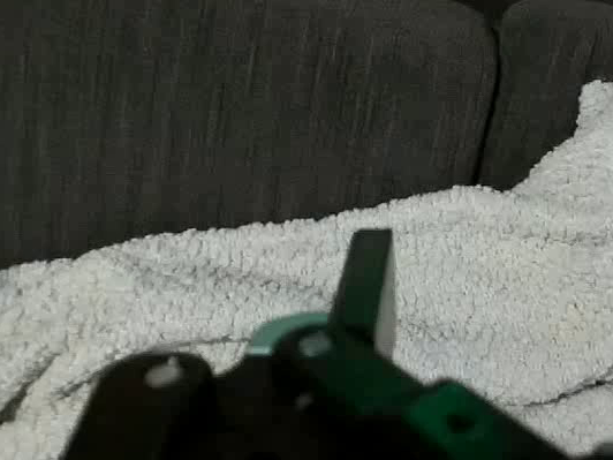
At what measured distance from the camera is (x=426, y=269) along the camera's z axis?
2.508ft

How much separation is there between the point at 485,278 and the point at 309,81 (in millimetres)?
236

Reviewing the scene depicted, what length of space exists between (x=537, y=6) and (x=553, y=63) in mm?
66

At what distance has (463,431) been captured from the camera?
9.2cm

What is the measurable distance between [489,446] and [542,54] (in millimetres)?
701

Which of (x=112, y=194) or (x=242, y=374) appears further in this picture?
(x=112, y=194)

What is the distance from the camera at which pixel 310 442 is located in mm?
113

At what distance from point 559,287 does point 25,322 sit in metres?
0.47

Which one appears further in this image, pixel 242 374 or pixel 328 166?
pixel 328 166

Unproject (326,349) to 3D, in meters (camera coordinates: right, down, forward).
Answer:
(0.003, 0.016, 0.119)

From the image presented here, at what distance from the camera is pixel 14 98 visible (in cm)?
82.1

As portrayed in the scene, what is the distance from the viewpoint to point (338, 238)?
0.78 meters

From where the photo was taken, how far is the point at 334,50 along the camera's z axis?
29.16 inches

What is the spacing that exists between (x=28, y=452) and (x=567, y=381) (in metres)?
0.47

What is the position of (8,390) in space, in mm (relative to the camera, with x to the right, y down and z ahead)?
(-252, 137, 806)

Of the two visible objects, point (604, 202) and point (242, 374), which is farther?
point (604, 202)

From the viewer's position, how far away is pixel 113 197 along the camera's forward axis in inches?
32.46

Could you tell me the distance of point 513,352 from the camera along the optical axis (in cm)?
73.2

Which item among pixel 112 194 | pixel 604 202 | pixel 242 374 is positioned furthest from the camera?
pixel 112 194

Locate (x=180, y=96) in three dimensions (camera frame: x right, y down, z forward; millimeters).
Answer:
(-109, -120, 778)

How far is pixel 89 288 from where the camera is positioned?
79.3 cm

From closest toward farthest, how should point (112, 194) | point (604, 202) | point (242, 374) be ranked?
1. point (242, 374)
2. point (604, 202)
3. point (112, 194)

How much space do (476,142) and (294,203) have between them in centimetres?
17.7
